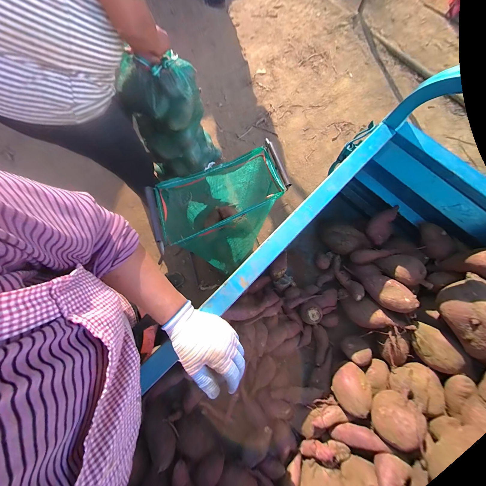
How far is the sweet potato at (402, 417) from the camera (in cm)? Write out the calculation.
Edges: (398, 392), (398, 450)
Actual size ≈ 12.1 cm
Apparent size = 450 - 392 = 58 px
Focal length ≈ 210 px
Depth = focal length · actual size / apparent size = 210 · 12.1 / 58 = 43.8 cm
